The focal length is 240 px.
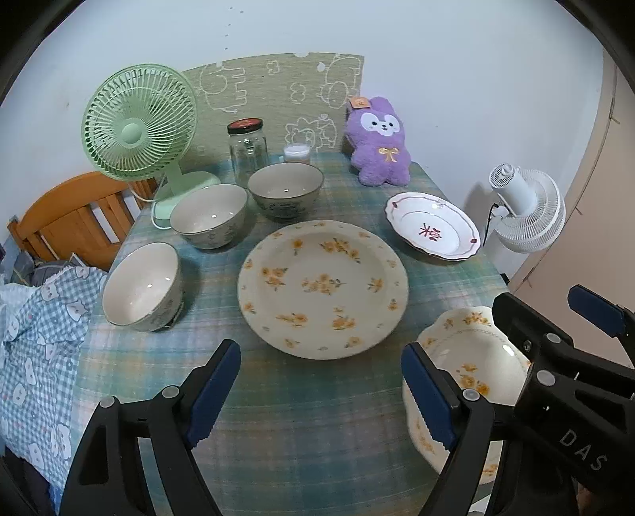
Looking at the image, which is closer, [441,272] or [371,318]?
[371,318]

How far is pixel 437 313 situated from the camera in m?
0.296

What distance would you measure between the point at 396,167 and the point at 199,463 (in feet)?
1.918

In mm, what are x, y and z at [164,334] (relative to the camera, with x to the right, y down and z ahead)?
(-206, 76, 269)

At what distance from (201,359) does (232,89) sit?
21.34 inches

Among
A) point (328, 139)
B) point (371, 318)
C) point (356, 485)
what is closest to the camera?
point (356, 485)

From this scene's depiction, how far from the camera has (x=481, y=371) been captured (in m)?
0.236

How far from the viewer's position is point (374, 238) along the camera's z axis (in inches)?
13.10

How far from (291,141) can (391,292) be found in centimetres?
46.2

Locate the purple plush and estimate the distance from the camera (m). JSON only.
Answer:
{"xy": [377, 145], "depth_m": 0.439}

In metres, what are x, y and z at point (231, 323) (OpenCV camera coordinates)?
(-0.110, 0.058, 0.285)

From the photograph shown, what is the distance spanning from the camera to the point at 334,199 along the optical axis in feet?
1.479

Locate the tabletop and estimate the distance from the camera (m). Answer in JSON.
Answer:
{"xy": [278, 417], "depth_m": 0.219}

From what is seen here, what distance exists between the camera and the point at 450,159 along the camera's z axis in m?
0.599

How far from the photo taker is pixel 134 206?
1.856 ft

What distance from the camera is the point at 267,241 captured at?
1.073 feet

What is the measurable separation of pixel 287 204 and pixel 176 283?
192mm

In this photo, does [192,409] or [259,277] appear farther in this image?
[259,277]

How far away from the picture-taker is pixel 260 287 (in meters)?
0.289
